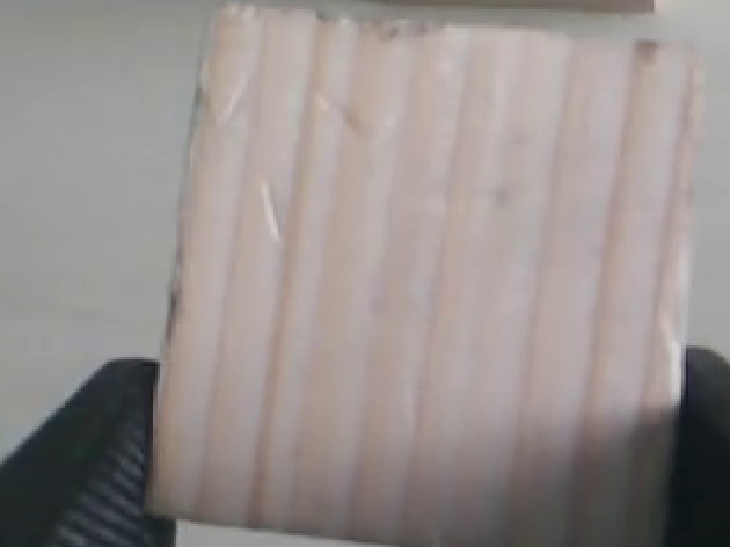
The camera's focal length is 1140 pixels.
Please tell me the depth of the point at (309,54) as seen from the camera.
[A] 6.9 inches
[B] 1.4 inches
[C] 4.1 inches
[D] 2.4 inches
C

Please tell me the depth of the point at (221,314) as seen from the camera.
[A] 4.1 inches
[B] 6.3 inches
A

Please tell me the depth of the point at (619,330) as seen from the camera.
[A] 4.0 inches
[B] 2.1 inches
A

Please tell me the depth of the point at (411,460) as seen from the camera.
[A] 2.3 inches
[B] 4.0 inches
B

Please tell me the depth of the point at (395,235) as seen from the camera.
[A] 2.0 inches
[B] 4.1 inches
B

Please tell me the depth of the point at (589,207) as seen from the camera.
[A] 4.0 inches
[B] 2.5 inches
A

